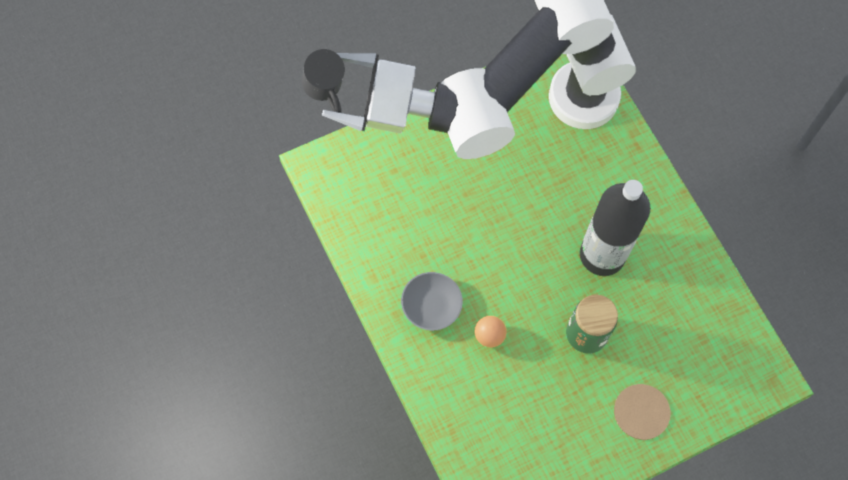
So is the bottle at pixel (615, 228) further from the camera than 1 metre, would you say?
Yes
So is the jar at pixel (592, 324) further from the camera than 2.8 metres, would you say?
No
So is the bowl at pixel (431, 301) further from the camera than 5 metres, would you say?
No
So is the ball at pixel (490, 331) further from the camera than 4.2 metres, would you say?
No
